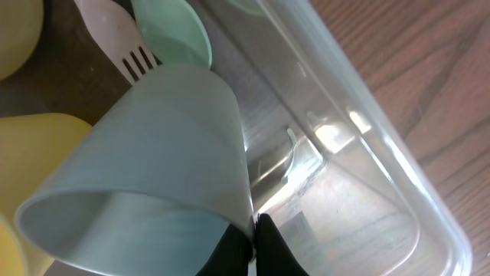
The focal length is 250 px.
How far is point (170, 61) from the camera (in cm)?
14.6
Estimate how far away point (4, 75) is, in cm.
13.6
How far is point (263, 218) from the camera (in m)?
0.08
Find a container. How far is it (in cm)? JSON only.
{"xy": [342, 188], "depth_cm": 17.8}
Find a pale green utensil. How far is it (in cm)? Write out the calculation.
Pixel: (176, 38)
Endpoints: (142, 34), (206, 34)
Size in the image = 206 − 142 = 64 px
Actual size ≈ 3.7 cm
Depth = focal length × actual size / size in the image = 250 × 3.7 / 64 = 14.5 cm
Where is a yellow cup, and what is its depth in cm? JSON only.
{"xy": [40, 137], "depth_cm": 12.2}
